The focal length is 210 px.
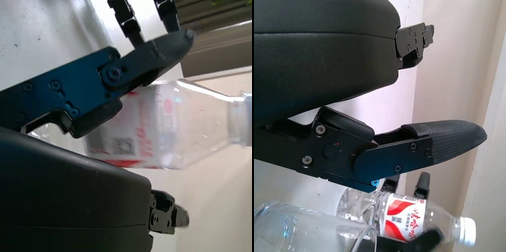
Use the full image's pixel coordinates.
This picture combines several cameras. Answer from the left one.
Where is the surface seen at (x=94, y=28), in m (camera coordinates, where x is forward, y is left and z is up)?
(0.252, 0.038, 0.118)

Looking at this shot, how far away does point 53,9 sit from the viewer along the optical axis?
7.68 inches

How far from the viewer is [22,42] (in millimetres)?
166

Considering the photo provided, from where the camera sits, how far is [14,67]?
159 millimetres

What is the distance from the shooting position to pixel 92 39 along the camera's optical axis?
24.8 cm

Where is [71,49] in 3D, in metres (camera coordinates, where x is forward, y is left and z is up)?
(0.215, 0.056, 0.079)

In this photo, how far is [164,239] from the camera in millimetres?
479

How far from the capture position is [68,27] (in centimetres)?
21.3

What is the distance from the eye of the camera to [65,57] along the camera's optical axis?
0.207 m

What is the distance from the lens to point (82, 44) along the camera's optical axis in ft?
0.759

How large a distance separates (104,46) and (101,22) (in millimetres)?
30

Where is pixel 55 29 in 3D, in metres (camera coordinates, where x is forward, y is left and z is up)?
(0.197, 0.066, 0.091)

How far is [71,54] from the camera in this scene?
0.215 meters
